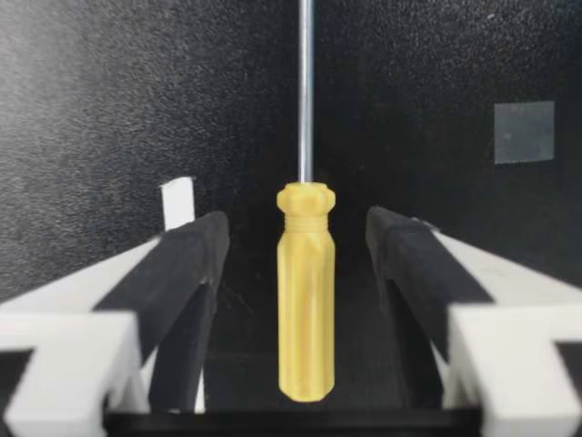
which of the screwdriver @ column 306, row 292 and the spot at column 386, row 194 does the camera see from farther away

The spot at column 386, row 194

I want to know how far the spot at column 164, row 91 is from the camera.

0.171 m

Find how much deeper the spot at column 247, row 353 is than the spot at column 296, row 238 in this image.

0.043 m

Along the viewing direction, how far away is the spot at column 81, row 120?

0.172 m

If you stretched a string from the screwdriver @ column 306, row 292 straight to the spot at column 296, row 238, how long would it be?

0.014 m

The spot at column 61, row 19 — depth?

0.167 m

